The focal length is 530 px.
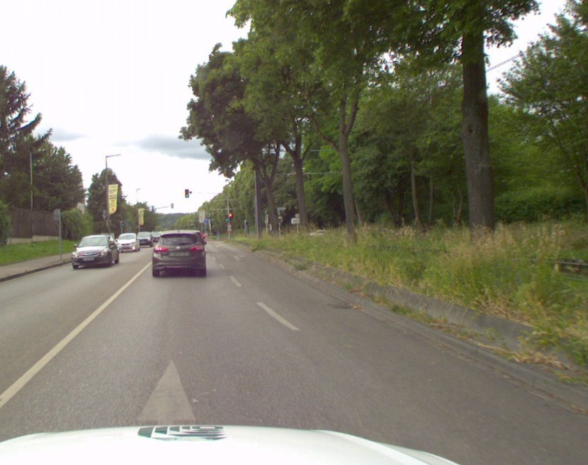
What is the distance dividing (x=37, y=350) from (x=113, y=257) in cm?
1786

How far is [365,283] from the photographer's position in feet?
39.3

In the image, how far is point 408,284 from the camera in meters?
10.7

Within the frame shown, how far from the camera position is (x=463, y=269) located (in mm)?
8522

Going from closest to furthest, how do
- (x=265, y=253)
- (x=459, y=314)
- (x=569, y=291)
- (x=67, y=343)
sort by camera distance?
(x=67, y=343) → (x=459, y=314) → (x=569, y=291) → (x=265, y=253)

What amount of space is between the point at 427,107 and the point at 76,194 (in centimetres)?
3499

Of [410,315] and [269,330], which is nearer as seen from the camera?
[269,330]

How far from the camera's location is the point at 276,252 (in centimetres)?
2868

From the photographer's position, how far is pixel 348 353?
6677 millimetres

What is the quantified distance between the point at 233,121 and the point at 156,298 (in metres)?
15.5

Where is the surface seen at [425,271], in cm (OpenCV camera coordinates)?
(191, 60, 895)

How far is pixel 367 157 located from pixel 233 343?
38.5 meters

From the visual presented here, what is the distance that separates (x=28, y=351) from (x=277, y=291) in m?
7.21

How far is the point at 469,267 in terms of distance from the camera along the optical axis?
27.8 feet

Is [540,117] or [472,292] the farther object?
[540,117]

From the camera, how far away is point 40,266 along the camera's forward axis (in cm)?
2312

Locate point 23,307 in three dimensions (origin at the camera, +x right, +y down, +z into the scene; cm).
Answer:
(-585, 160, 1034)

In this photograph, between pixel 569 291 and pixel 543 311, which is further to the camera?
pixel 569 291

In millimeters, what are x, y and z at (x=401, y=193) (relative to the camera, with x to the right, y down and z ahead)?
(8080, -3180, 46248)

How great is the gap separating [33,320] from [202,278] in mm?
7927

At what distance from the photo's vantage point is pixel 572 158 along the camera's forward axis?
3015 cm

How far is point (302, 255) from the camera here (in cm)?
2145

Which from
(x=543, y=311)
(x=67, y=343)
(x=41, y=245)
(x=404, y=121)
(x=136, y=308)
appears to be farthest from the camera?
(x=404, y=121)
